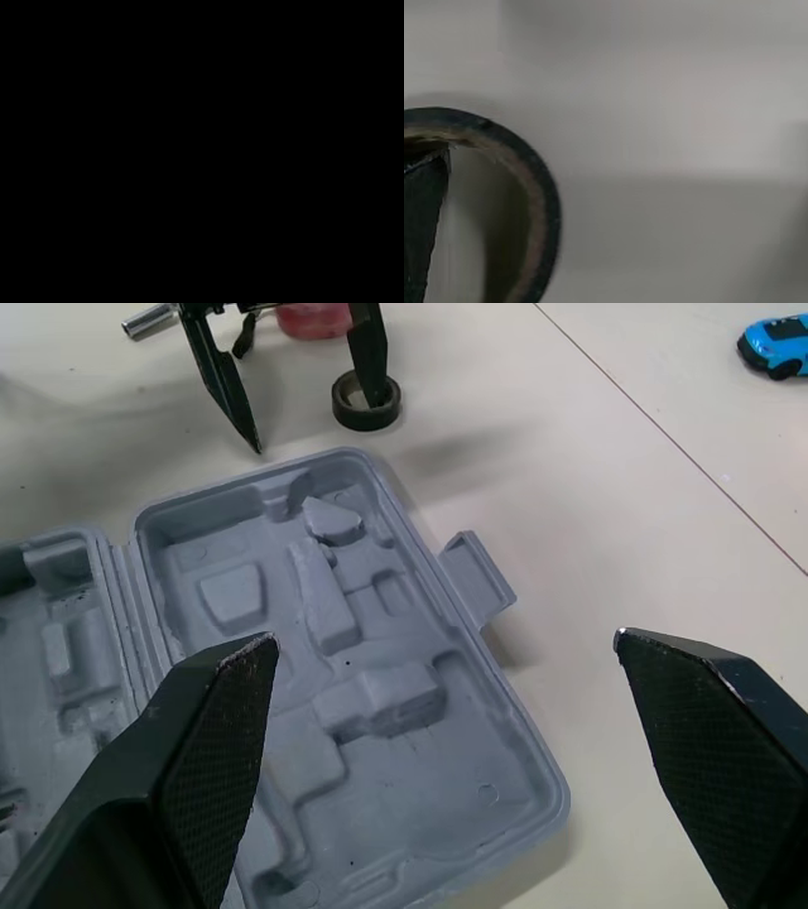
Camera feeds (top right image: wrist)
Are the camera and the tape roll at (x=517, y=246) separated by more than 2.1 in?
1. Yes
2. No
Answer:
1
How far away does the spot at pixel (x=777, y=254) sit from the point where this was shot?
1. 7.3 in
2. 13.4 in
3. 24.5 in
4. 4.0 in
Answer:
4
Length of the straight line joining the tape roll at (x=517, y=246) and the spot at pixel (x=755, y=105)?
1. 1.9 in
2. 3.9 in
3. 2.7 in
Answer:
1
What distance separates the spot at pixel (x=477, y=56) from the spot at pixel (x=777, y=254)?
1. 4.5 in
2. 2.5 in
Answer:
2
